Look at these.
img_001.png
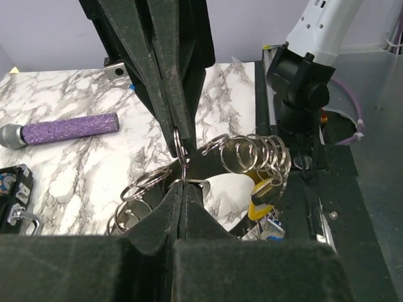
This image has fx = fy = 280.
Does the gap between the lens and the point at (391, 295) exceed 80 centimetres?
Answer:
no
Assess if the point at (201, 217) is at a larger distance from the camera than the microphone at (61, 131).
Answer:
no
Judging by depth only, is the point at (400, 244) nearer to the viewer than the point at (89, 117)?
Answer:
yes
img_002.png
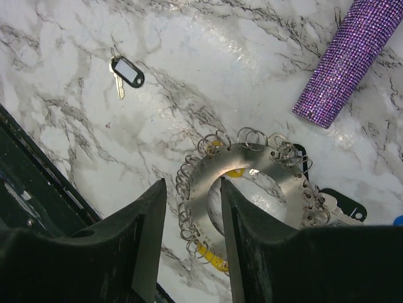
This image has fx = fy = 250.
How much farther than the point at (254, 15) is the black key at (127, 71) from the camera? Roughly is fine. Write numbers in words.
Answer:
five centimetres
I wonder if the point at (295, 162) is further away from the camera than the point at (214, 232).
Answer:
no
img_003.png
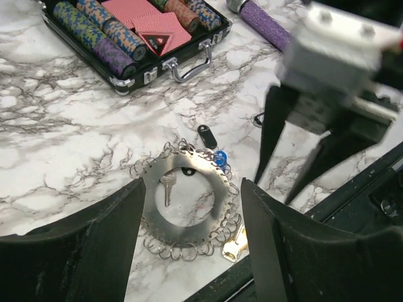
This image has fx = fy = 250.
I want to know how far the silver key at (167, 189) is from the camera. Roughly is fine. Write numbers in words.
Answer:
thirty-six centimetres
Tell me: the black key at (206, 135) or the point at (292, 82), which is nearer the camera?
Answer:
the point at (292, 82)
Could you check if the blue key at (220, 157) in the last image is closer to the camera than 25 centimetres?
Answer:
no
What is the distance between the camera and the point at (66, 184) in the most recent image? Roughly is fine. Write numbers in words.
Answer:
thirty-two centimetres
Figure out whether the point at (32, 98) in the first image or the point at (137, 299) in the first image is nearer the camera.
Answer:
the point at (137, 299) in the first image
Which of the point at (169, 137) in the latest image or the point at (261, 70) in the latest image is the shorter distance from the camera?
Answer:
the point at (169, 137) in the latest image
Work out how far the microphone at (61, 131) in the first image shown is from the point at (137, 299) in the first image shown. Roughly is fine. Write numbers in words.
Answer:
fifty-five centimetres
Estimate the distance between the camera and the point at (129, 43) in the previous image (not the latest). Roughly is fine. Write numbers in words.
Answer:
twenty-nine centimetres
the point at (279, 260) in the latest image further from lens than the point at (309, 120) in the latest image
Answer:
no
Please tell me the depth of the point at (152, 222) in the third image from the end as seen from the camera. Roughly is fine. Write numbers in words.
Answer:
nine centimetres
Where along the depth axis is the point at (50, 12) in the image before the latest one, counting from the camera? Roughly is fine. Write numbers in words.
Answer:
thirty-two centimetres
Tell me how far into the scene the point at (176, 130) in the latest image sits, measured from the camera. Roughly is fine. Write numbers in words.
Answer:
forty-one centimetres
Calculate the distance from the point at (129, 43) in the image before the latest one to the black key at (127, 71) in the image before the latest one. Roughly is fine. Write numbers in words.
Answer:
three centimetres
